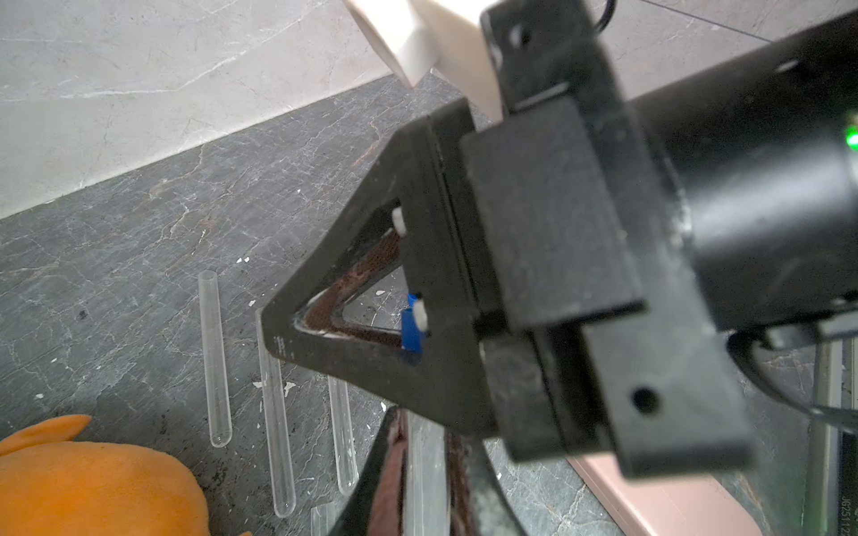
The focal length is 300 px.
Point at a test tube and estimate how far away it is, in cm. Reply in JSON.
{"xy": [210, 302], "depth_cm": 28.5}
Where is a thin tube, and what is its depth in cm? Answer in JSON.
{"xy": [275, 389], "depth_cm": 24.8}
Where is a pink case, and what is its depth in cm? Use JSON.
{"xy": [668, 507], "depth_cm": 20.3}
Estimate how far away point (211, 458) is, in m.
0.219
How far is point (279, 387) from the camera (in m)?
0.250
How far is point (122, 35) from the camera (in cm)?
33.5
